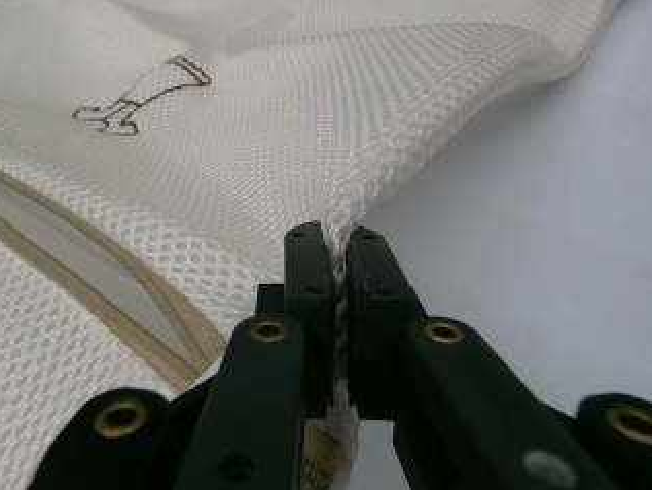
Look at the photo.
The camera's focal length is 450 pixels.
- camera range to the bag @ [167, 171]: 7.7 in.
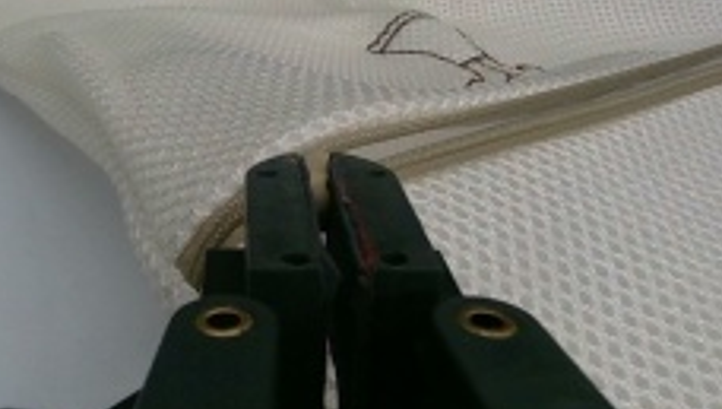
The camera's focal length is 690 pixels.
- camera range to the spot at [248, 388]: 2.5 in.
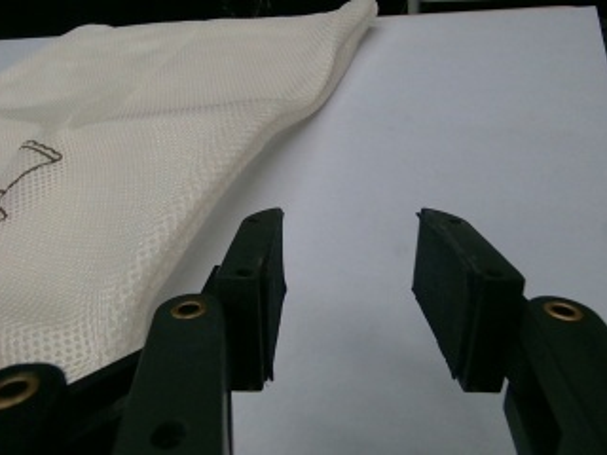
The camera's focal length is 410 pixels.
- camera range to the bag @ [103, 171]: 10.9 in.
